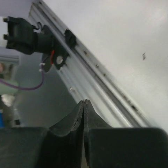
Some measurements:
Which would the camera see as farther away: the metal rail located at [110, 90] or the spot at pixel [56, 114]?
spot at pixel [56, 114]
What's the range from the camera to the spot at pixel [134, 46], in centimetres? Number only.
25.5
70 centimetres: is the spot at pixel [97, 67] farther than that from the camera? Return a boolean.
False
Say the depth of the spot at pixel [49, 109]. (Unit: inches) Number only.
19.4
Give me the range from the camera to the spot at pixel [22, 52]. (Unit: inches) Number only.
16.1
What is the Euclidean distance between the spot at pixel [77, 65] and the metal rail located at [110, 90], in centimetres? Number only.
12.8
